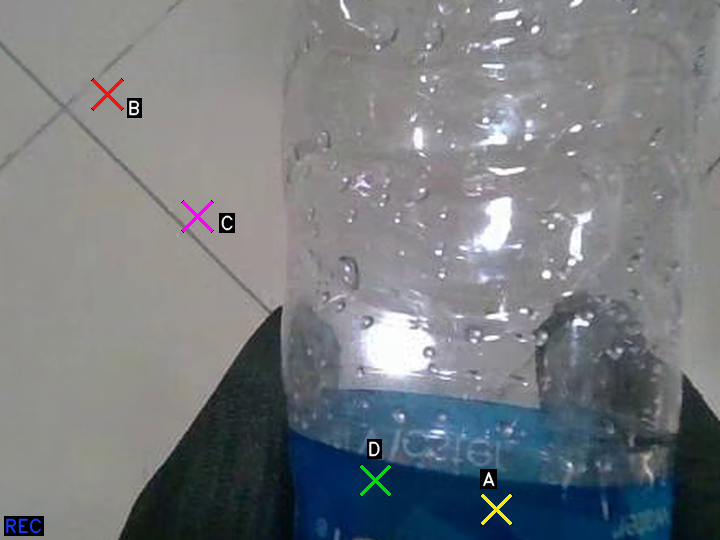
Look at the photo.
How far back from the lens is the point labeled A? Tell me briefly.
Depth: 2.4 in.
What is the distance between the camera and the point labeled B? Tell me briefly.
That's 28.6 in.
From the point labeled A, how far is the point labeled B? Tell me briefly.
Close to 29.7 in.
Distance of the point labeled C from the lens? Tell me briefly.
The depth is 26.3 in.
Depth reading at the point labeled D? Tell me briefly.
Somewhere near 2.4 in.
